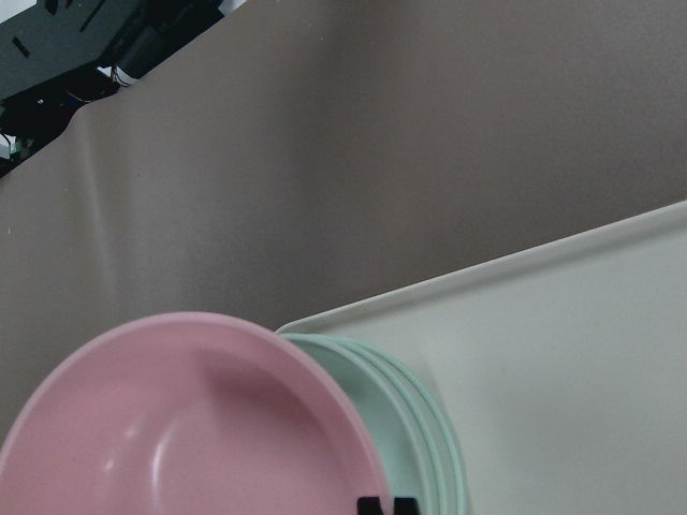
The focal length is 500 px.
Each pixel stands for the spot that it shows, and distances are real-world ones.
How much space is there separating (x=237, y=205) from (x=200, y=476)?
223 mm

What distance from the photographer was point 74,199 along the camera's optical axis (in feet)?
1.614

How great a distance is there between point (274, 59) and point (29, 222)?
334mm

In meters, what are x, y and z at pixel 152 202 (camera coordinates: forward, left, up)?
(0.431, 0.166, 0.047)

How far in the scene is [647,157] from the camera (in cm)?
24.7

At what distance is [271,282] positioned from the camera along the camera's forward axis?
0.351m

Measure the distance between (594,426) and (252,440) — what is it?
16.1cm

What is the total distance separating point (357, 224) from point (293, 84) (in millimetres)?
129

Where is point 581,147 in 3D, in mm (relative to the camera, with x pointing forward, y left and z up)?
(264, -126, 58)

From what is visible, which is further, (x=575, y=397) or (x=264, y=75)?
(x=264, y=75)

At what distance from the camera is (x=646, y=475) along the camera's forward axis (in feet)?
0.731

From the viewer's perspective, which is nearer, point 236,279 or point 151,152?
point 236,279

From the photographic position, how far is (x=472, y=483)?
259mm

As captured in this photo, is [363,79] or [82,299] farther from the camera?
[82,299]

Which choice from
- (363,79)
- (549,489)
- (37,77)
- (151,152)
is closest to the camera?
(549,489)

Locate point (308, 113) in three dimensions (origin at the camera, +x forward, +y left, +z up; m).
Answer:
(0.362, 0.026, 0.104)

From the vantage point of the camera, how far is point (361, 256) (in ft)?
1.045

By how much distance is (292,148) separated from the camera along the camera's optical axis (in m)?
0.363

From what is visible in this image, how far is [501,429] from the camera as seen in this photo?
25.7cm

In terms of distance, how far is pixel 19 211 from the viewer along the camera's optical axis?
1.775 ft

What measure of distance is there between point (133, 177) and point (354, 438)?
363mm

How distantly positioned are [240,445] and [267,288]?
163mm

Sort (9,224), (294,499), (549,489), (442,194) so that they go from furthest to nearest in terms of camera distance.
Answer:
(9,224) → (442,194) → (549,489) → (294,499)
